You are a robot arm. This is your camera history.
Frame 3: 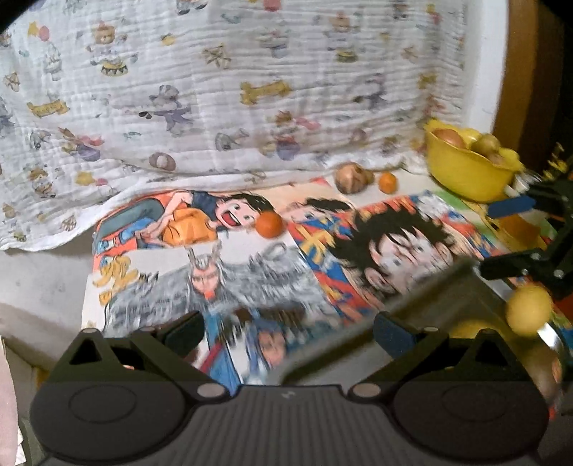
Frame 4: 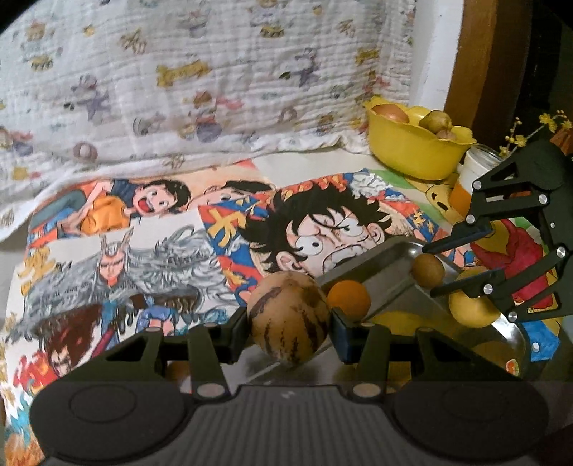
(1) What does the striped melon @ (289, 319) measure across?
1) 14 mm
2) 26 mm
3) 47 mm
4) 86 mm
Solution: 3) 47 mm
